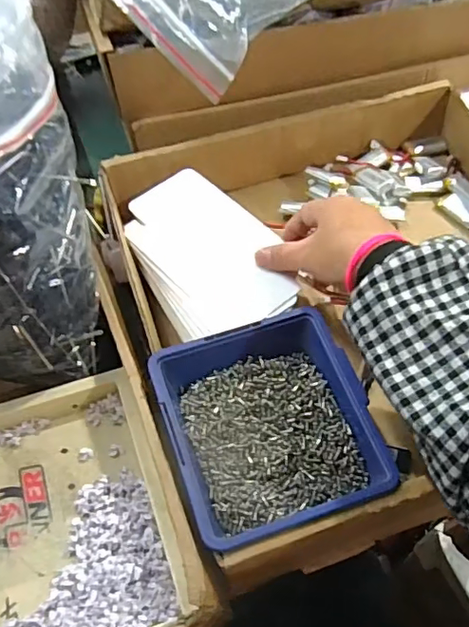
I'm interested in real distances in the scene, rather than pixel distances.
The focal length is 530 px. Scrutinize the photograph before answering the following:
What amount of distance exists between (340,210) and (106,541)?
273 millimetres

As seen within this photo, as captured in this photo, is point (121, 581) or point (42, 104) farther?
point (42, 104)

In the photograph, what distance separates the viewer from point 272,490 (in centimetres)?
32.1

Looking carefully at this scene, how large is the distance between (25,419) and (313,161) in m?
0.36

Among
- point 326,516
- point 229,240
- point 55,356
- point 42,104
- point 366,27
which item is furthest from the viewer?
point 366,27

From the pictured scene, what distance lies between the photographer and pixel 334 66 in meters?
0.55

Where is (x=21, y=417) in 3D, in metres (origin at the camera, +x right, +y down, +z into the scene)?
(-0.154, 0.078, 0.391)

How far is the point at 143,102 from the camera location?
534 millimetres

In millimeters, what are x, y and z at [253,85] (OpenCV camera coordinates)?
(20, -195, 533)

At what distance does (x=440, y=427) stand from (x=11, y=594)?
0.28m

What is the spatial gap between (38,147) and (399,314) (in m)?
0.24

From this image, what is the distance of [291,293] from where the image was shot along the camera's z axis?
41.7 cm

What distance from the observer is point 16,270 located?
35.1 cm

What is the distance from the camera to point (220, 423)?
0.35 meters

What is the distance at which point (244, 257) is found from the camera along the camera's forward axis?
1.470ft

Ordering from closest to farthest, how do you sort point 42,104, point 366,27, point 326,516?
1. point 326,516
2. point 42,104
3. point 366,27

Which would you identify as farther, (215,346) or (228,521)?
(215,346)

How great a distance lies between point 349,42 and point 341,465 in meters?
0.40

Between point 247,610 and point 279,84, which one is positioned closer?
point 247,610

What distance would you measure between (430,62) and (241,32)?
227mm

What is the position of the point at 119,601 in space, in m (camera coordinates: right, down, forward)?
(-0.071, 0.177, 0.302)

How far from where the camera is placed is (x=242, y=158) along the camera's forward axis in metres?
0.53

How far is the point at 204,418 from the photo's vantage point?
349mm
